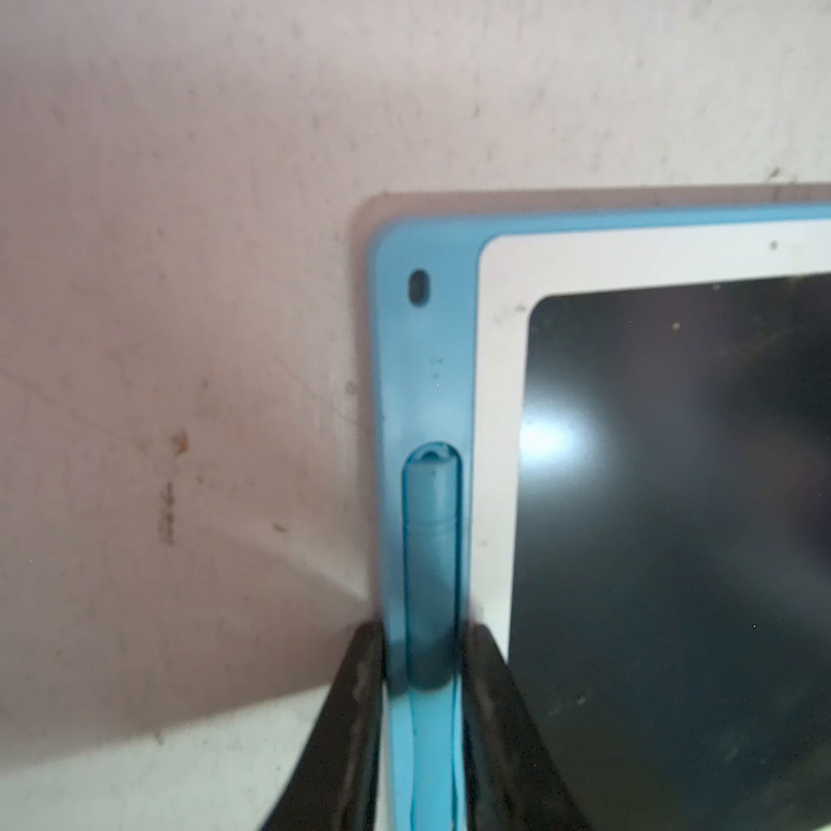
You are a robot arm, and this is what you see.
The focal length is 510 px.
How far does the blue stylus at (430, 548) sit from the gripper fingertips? 24 millimetres
